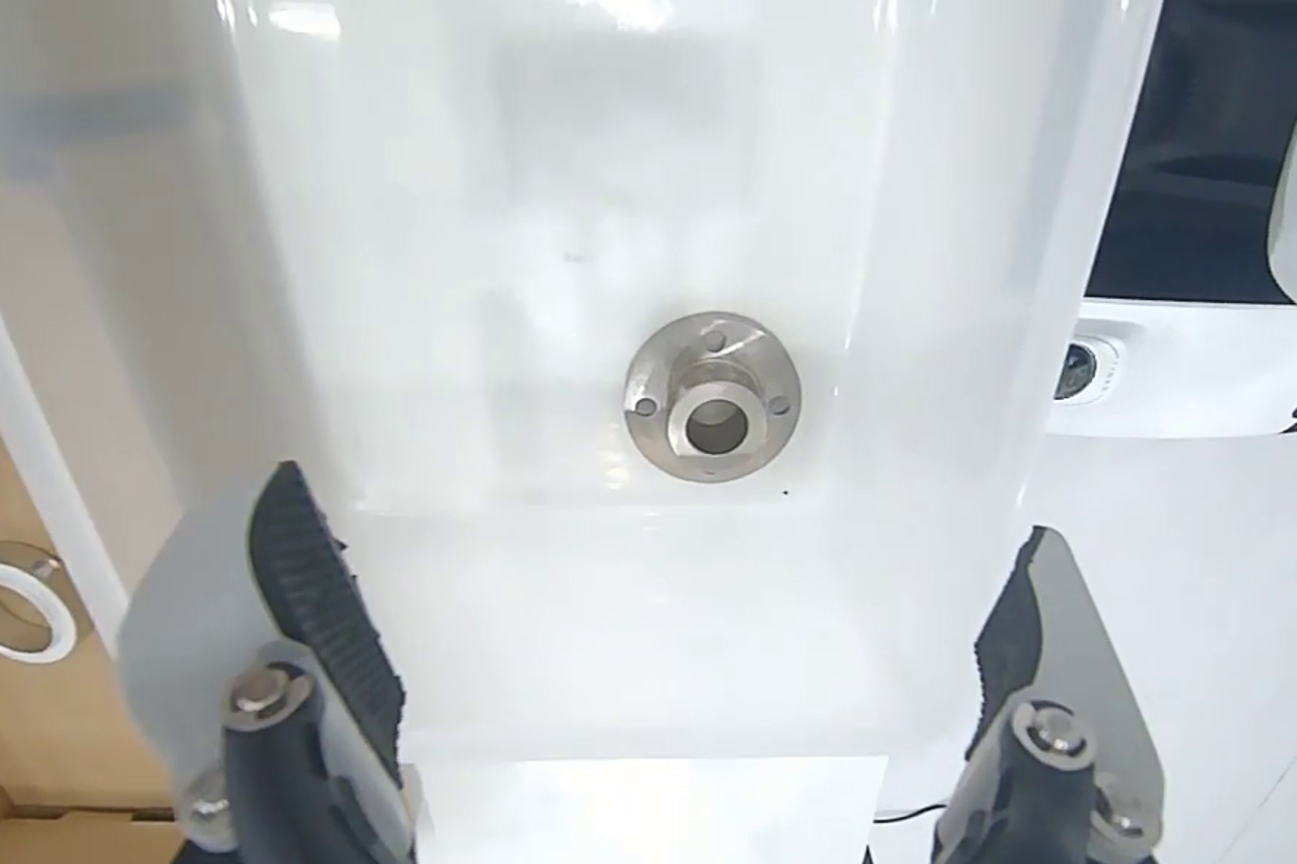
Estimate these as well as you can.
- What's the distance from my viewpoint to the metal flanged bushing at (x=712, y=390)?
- approx. 199 millimetres
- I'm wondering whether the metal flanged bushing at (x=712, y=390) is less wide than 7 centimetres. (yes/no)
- yes
